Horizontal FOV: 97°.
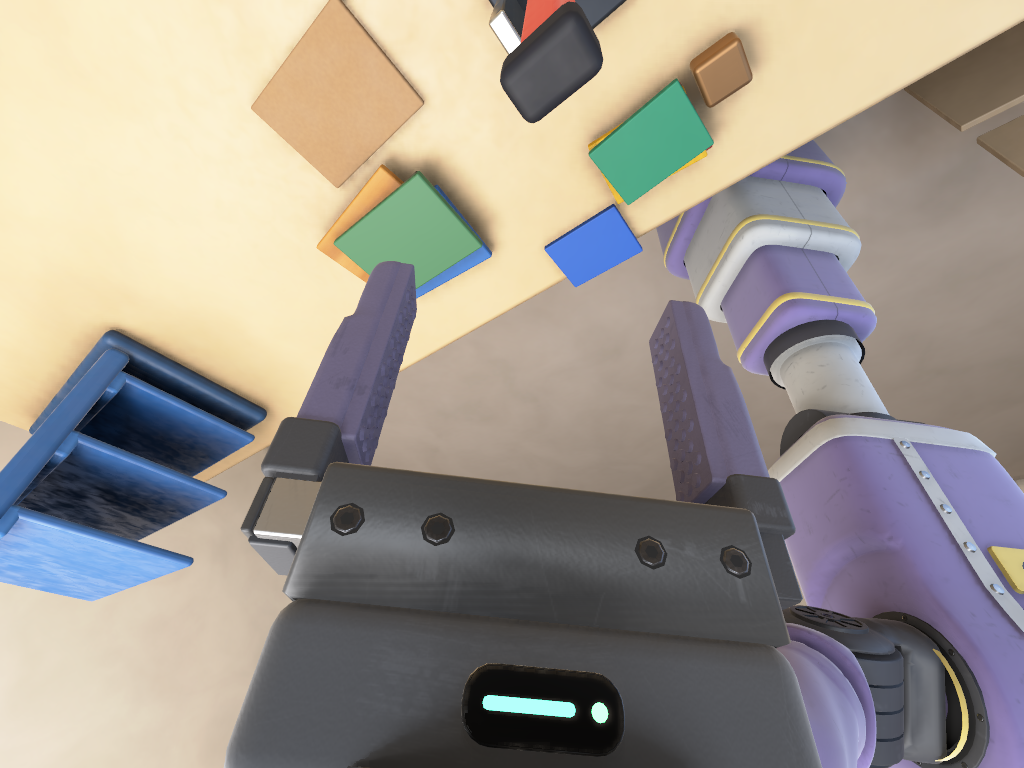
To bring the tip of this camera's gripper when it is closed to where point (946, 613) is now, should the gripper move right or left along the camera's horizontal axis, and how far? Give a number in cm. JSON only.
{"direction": "right", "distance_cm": 33.5}

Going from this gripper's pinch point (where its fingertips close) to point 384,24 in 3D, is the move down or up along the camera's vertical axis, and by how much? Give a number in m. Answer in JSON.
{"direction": "up", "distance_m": 0.372}

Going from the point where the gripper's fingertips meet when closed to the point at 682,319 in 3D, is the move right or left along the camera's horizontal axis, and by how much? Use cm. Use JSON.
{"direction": "right", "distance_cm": 3.7}

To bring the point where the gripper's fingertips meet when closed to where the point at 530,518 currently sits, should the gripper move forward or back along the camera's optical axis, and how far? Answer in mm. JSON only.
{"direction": "back", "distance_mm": 60}

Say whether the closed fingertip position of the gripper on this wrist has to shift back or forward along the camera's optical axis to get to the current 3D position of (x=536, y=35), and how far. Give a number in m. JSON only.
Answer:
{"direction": "forward", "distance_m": 0.121}

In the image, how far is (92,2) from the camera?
49.7 cm

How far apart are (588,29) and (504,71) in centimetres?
4.9

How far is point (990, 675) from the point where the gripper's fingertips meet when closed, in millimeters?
449

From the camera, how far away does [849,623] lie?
14.30 inches

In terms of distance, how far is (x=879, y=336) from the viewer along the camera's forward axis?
1726mm

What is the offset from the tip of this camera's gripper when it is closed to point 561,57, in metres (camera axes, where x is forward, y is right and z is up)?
(0.118, 0.019, 0.155)

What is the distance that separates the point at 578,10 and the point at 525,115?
5.6cm

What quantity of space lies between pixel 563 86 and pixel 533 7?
0.113 m

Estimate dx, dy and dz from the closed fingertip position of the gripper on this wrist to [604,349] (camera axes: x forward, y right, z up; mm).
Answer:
(1742, 374, 120)

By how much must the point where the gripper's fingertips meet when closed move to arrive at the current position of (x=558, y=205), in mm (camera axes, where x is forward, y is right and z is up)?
(518, 59, 232)

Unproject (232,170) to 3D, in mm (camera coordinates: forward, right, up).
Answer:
(635, -392, 299)

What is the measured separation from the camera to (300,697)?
51 millimetres

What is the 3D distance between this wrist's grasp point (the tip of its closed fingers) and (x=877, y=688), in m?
0.399

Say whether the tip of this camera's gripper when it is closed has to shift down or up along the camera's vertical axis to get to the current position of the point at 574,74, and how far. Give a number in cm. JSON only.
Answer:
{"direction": "up", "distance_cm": 15.0}

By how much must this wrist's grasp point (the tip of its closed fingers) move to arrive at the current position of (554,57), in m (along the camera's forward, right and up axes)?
(0.119, 0.016, 0.155)
